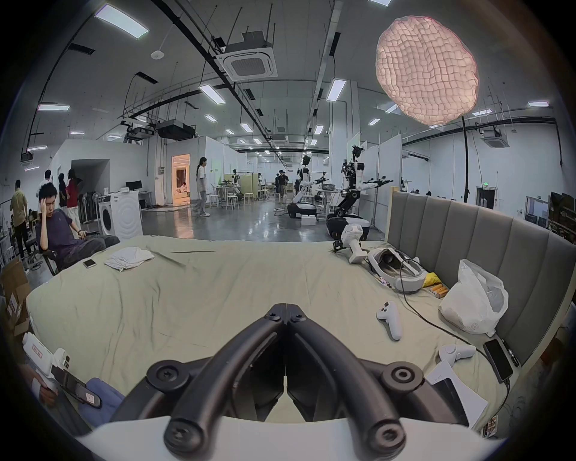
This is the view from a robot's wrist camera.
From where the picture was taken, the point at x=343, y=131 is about 5.09 m away.
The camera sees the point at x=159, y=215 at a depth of 4.43 m.
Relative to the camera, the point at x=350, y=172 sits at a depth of 2.43 m.
